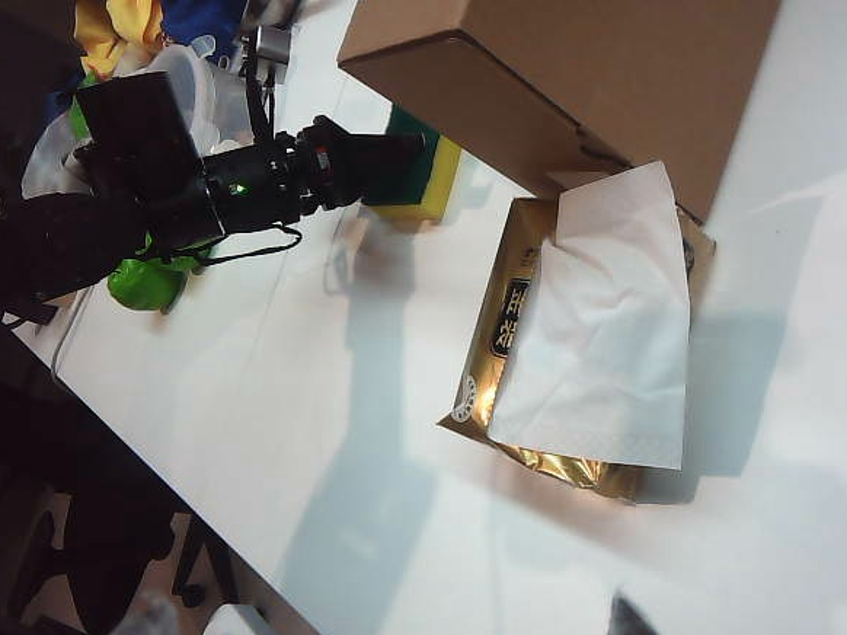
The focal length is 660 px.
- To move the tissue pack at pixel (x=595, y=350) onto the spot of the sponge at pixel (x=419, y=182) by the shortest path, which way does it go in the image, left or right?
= left
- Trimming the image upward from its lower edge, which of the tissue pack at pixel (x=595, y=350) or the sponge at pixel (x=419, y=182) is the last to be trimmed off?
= the sponge
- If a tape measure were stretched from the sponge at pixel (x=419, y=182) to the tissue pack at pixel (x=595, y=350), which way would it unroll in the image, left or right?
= right
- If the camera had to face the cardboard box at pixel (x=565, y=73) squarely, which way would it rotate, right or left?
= right
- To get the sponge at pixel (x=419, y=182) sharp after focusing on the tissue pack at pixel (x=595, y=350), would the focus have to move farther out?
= yes
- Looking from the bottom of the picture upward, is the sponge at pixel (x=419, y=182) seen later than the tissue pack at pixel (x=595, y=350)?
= yes
